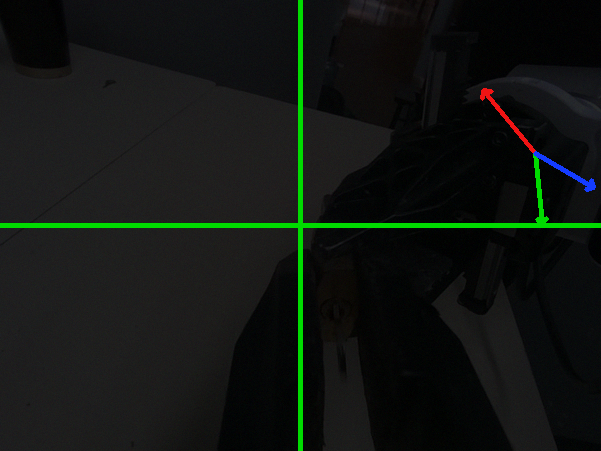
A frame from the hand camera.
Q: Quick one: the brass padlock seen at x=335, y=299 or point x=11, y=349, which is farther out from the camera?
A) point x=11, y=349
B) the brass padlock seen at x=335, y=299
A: A)
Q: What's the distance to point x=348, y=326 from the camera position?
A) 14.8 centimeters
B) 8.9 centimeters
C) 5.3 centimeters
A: B)
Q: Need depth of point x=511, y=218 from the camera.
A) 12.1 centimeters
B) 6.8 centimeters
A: A)
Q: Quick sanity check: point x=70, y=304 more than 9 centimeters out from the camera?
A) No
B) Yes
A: B)
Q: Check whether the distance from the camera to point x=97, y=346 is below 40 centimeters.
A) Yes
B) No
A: A)
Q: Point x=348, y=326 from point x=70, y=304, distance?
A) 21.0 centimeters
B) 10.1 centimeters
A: A)
